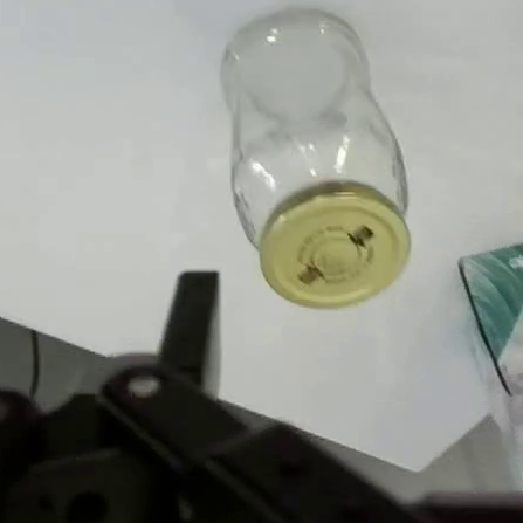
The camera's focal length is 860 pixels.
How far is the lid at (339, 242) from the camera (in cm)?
36.6
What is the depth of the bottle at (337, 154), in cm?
40.4
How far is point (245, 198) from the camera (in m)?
0.40
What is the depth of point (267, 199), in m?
0.39
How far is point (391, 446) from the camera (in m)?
0.77
